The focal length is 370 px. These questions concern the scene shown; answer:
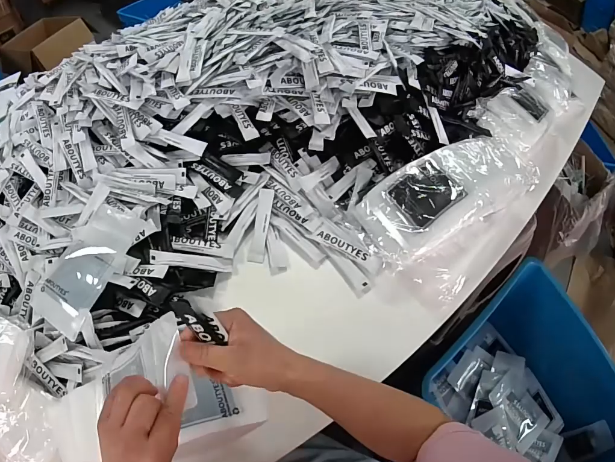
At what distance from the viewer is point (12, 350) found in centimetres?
35.2

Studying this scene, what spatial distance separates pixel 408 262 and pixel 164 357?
0.352 meters

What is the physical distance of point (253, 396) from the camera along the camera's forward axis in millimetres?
436

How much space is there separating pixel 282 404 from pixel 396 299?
0.217 meters

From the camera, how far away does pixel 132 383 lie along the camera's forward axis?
0.883 feet

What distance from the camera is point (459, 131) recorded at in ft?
2.064

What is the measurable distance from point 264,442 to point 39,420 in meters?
0.305

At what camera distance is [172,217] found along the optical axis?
537mm

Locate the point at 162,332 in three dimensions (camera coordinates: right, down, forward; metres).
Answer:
(-0.138, 0.099, 0.328)

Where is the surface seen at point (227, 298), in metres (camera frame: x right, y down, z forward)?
(-0.114, 0.096, 0.514)

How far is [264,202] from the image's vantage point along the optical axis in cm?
58.9

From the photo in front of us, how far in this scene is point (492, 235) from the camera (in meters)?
0.550

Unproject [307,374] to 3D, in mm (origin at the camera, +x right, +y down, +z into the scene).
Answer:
(4, 133, 332)

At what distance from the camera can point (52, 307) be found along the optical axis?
0.417 metres

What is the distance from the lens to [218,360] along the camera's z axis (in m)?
0.297
